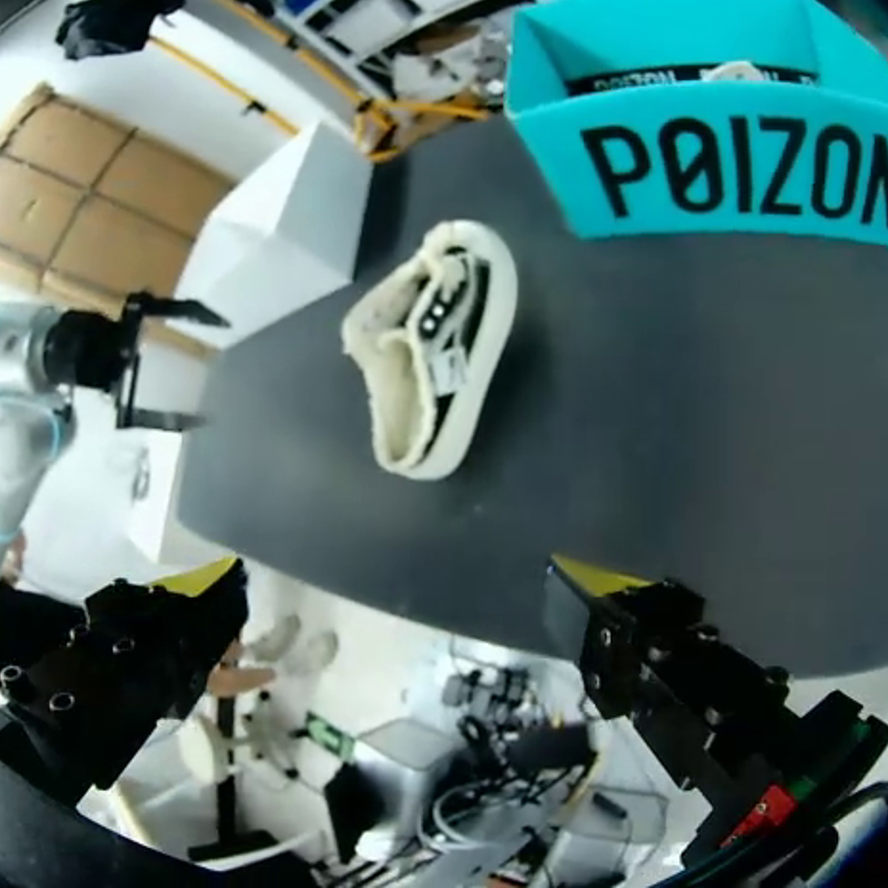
the shoe width (real):
5.7 in
the shoe camera range:
12.2 in
